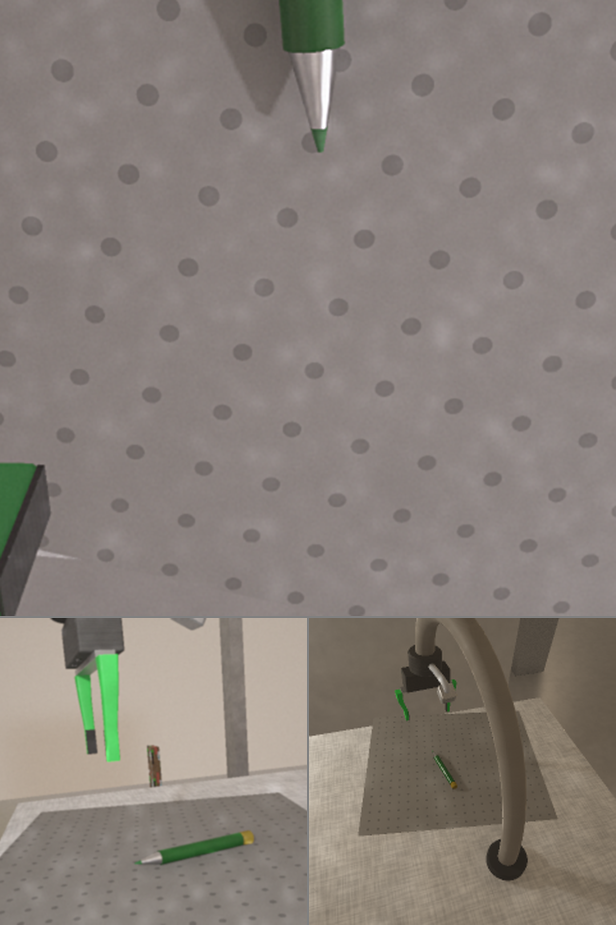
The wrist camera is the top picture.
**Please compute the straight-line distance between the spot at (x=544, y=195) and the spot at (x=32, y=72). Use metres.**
0.147 m

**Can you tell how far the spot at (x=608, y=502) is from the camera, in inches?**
12.8 in

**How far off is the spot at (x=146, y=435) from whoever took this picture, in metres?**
0.304 m

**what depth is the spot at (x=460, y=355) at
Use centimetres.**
29.5 cm

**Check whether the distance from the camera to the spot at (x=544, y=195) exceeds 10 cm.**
Yes

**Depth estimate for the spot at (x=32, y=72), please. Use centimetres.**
24.7 cm

